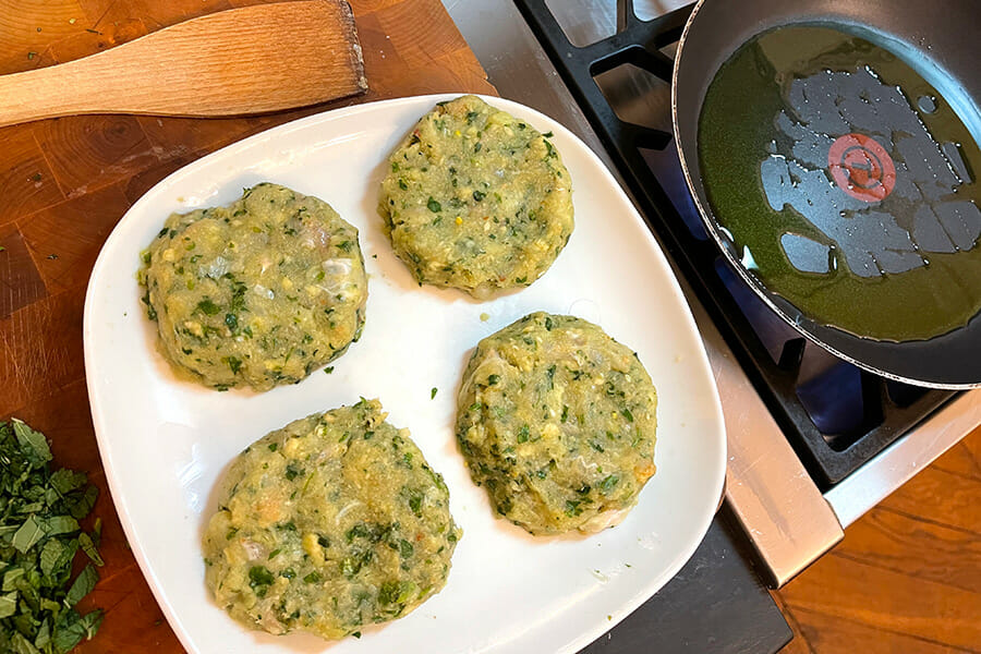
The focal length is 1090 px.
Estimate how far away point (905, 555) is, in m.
0.604
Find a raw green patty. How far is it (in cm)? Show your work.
Position in the image: (328, 527)
Opposite edges: (206, 579), (441, 479)
Size in pixels = √((441 − 206)² + (579 − 479)²) = 255 px
Physical size ≈ 10.2 cm
Depth = focal length × physical size / size in pixels = 1090 × 10.2 / 255 = 43.6 cm
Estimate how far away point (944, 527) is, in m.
0.608
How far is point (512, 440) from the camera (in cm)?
45.3
